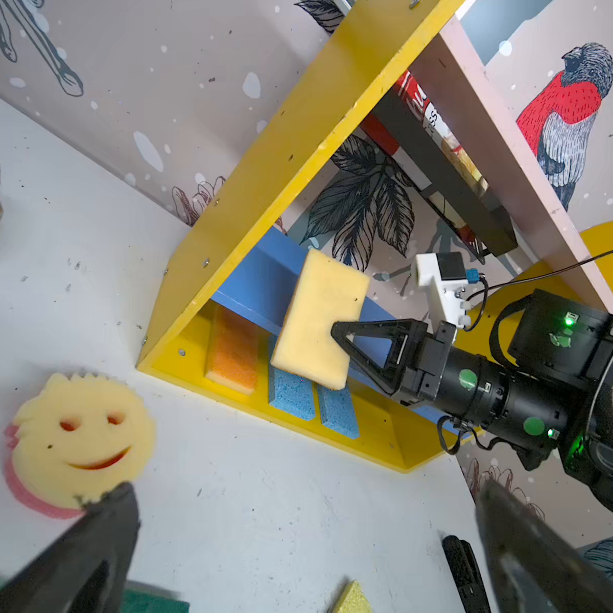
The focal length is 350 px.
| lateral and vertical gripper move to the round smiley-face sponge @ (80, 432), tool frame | 7.0 inches to the left, 5.0 inches down |
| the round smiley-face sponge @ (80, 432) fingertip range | 10.3 inches |
